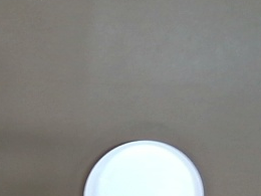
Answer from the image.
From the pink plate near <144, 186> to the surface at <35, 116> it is 202 millimeters.
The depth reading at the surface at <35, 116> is 595 millimeters.
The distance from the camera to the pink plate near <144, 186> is 608 millimeters.
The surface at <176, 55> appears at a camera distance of 607 millimeters.
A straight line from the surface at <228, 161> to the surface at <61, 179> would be 265 millimeters long.
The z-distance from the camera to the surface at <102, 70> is 600 millimeters.
